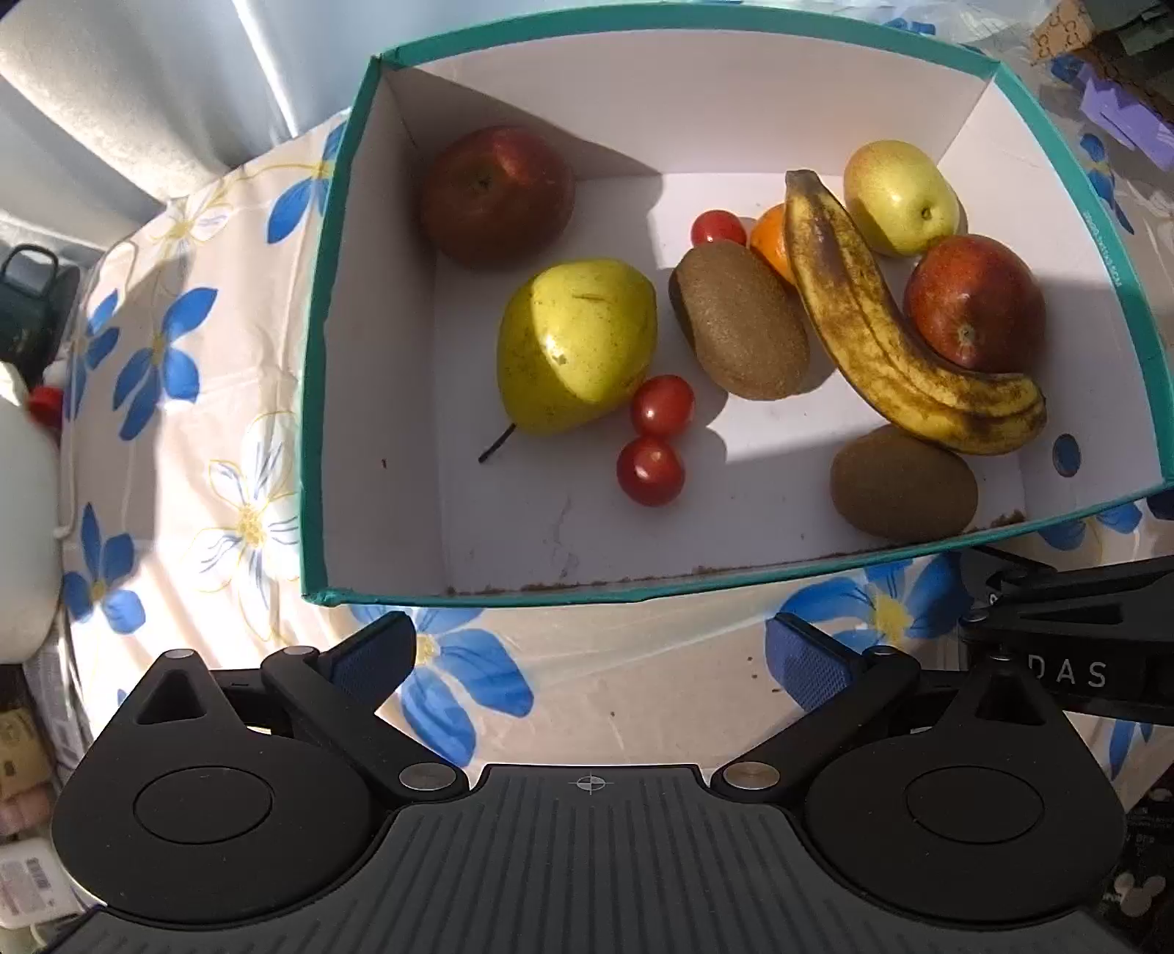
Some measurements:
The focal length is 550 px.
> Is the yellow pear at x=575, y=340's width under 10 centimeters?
yes
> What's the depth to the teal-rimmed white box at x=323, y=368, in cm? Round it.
about 14 centimeters
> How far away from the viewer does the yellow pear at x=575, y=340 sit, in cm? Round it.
about 18 centimeters
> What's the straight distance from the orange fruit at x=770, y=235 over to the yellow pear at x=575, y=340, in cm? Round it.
about 10 centimeters
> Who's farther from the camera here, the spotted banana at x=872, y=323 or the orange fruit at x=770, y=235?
the orange fruit
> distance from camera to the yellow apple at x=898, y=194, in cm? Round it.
about 19 centimeters
